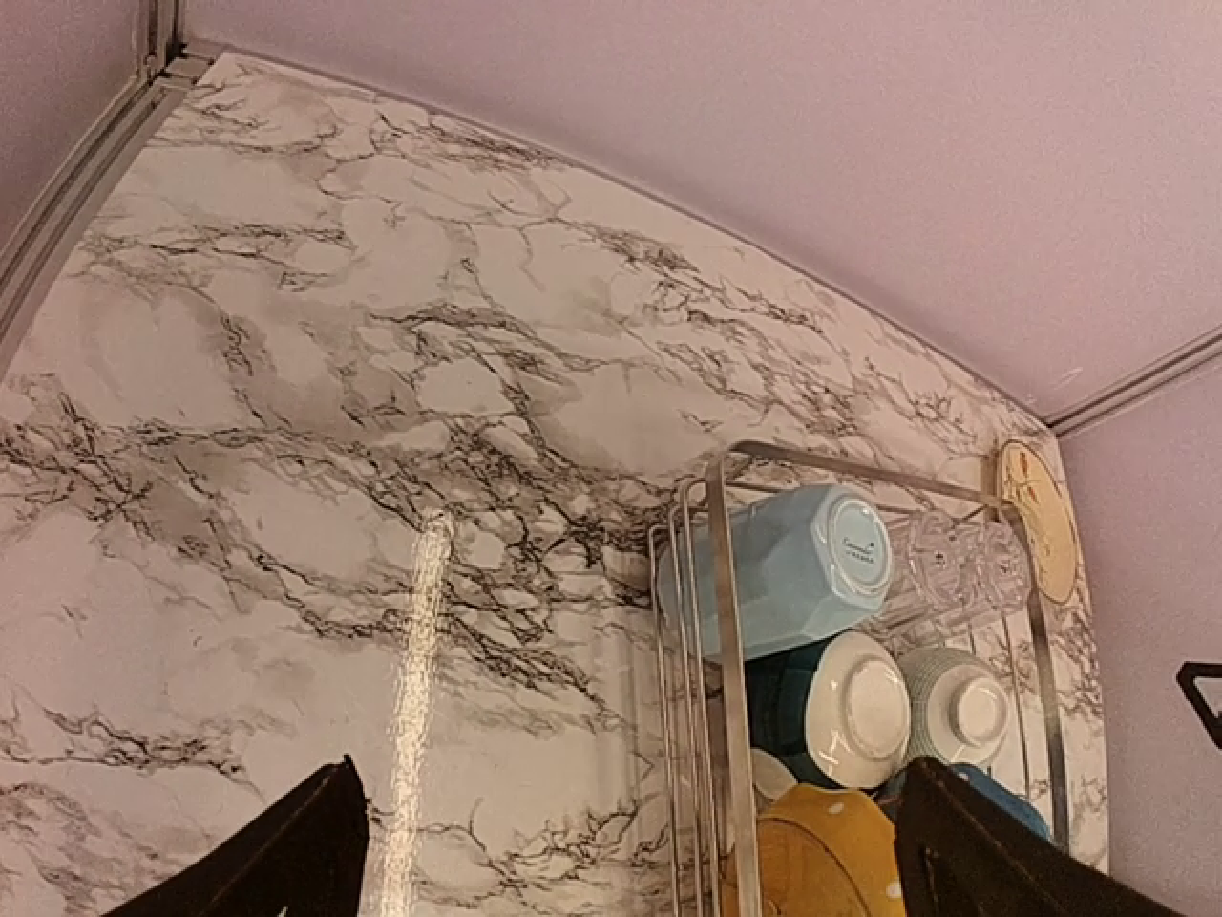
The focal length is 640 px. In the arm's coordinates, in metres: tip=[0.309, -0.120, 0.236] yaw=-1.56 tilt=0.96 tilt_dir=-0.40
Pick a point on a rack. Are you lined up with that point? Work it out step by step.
Rack: pixel (707, 736)
Where the gripper would land if lowered straight down: (397, 757)
Error right in the picture ≈ 0.165 m
Error up in the picture ≈ 0.014 m
Picture right, in the arm's axes = (cos(yaw), sin(yaw)) = (cos(-1.56), sin(-1.56)) = (0.011, -1.000)
Picture up, in the arm's axes = (-sin(yaw), cos(yaw)) = (1.000, 0.011)
Move = error right × picture right + error up × picture up = 0.165 × (0.011, -1.000) + 0.014 × (1.000, 0.011) = (0.016, -0.165) m
Goal = tip + move = (0.309, -0.120) + (0.016, -0.165) = (0.325, -0.285) m
Length of the move = √(0.016² + (-0.165)²) = 0.166 m
Lined up (within 0.02 m)? 0.166 ≥ 0.02, so no
